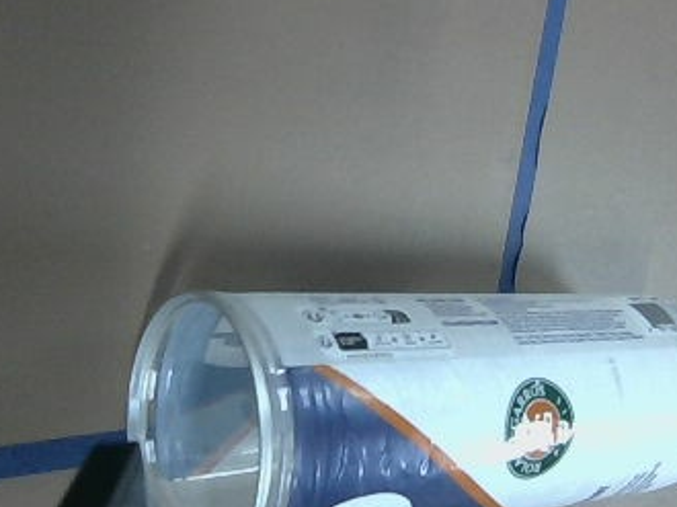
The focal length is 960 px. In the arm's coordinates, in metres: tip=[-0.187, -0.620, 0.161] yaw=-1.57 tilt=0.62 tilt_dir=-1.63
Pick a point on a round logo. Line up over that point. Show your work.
Round logo: at (540, 415)
Spot straight below the gripper: (120, 264)
Offset right in the image ~ 0.101 m
Offset up in the image ~ -0.048 m
Image right, in the arm's axes = (cos(yaw), sin(yaw)) = (cos(-1.57), sin(-1.57)) = (0.001, -1.000)
Image up, in the arm's axes = (-sin(yaw), cos(yaw)) = (1.000, 0.001)
Move = offset right * image right + offset up * image up = 0.101 * (0.001, -1.000) + (-0.048) * (1.000, 0.001) = (-0.048, -0.101) m
New position = tip + move = (-0.187, -0.620) + (-0.048, -0.101) = (-0.235, -0.721) m
Distance to move = sqrt((-0.048)**2 + (-0.101)**2) = 0.112 m
Lined up before moving (within 0.02 m)? 0.112 >= 0.02, so no
